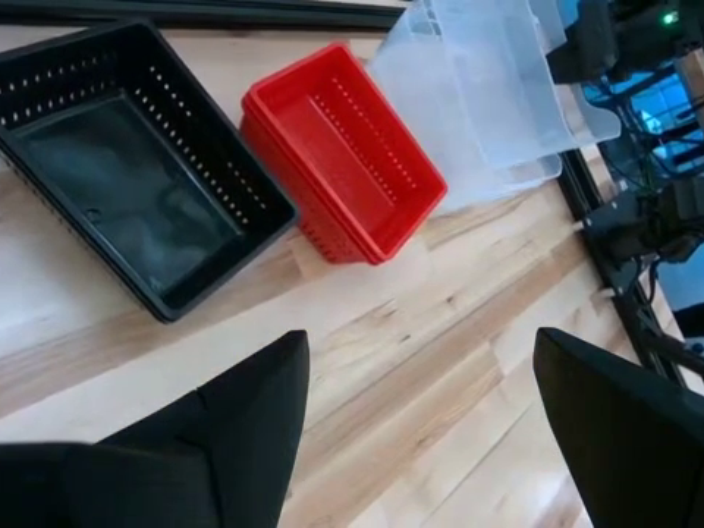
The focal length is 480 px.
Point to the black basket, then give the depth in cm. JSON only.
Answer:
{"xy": [126, 192], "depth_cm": 32.6}

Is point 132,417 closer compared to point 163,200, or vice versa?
point 132,417

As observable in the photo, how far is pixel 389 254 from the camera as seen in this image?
1.148 feet

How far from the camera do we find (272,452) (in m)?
0.081

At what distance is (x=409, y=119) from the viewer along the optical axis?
46.0cm

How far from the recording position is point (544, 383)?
0.324 ft

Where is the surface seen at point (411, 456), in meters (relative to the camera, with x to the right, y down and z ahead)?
(0.051, 0.165, 0.401)

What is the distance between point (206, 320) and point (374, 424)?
0.529ft

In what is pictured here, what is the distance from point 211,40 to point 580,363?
16.29 inches

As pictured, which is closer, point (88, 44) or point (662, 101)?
point (88, 44)

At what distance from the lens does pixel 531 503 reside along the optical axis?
471mm

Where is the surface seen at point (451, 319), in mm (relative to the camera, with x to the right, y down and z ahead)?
(101, 56, 477)

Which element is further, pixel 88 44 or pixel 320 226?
pixel 320 226

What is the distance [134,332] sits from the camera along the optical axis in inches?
11.99

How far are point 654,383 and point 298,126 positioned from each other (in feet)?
1.273

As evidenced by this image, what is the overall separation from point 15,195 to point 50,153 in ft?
0.114

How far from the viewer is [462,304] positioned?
1.622ft

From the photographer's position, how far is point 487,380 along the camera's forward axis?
484 millimetres
